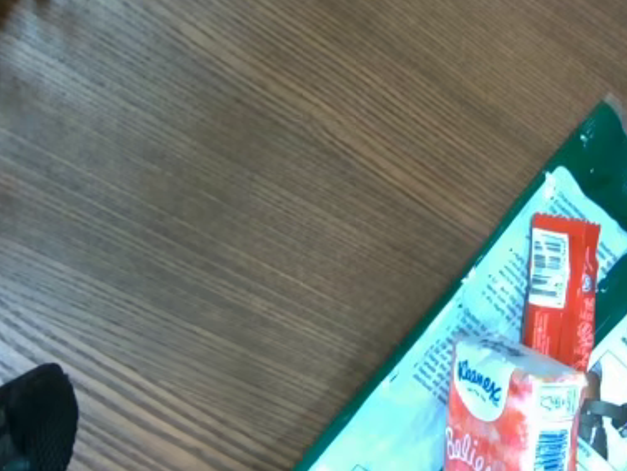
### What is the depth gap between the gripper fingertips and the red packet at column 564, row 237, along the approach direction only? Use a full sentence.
The approach-axis offset between the TCP and the red packet at column 564, row 237 is 13.1 cm.

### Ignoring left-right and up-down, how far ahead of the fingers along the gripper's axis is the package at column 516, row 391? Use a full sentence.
The forward distance from the fingertips along the gripper's axis to the package at column 516, row 391 is 6.9 cm.

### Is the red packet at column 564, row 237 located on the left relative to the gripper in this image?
no

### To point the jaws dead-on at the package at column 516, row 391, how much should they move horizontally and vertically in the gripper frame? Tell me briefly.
Shift 5.6 cm to the right and 7.0 cm down.

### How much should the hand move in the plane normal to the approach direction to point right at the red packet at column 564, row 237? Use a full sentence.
The gripper should go 8.9 cm to the right and 4.3 cm down.

